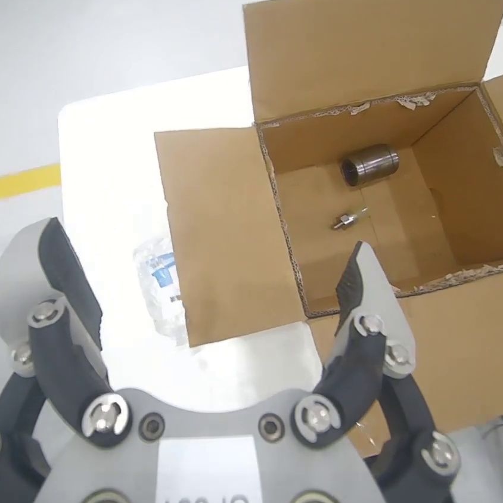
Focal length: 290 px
What would you say the width of the short metal cylinder at <376, 161> is? Measure in millimetres. No need to be exact. Answer in a sentence.
=> The physical width of the short metal cylinder at <376, 161> comes out to 50 mm.
